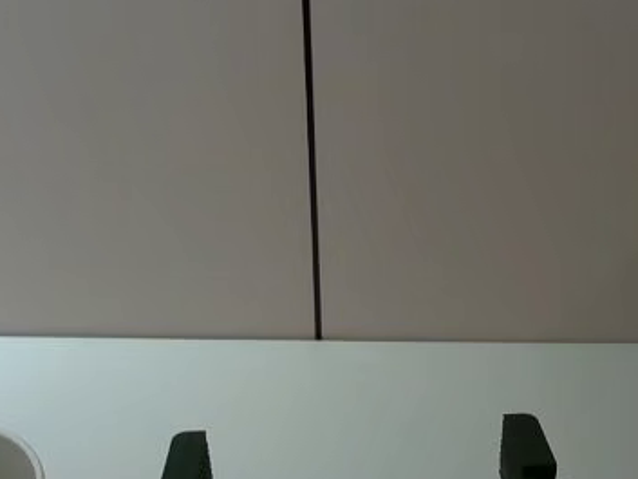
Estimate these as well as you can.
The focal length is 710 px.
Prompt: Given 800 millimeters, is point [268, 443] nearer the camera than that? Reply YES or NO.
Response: YES

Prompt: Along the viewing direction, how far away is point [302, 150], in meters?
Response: 0.429 meters

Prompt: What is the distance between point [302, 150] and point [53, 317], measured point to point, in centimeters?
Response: 22.0 centimeters

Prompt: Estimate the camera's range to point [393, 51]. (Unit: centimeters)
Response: 39.5 centimeters

